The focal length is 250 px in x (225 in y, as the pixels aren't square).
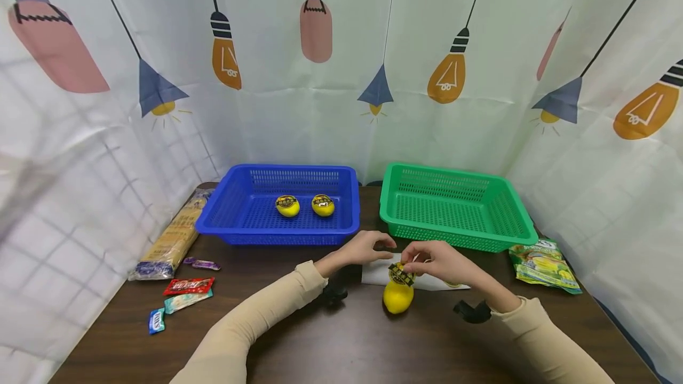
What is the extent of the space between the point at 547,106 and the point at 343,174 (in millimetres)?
611

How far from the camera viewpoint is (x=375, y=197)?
0.748m

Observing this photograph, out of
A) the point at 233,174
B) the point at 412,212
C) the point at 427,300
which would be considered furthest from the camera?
the point at 412,212

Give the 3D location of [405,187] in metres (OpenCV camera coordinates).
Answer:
(0.174, -0.015, 0.792)

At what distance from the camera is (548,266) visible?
563 millimetres

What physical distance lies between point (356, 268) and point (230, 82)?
0.586 metres

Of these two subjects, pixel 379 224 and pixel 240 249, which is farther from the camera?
pixel 379 224

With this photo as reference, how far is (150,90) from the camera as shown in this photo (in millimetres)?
544

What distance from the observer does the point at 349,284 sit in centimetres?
53.5

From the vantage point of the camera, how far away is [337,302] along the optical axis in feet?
1.655

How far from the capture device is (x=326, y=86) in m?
0.638

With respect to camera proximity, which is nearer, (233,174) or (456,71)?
(456,71)

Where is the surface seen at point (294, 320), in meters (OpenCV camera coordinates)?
(-0.115, 0.287, 0.495)

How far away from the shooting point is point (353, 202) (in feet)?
1.992

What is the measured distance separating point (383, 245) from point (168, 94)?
2.131ft

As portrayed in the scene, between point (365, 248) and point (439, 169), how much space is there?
0.388 m

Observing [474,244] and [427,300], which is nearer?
[427,300]

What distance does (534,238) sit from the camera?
539mm

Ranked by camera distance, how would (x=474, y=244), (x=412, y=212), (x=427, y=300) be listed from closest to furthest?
(x=427, y=300) < (x=474, y=244) < (x=412, y=212)

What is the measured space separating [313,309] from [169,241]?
374 mm

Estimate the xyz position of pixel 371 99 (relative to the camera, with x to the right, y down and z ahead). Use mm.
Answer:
(51, -263, 634)

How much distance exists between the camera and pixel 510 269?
0.612 meters

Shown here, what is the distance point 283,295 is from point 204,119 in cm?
57.4
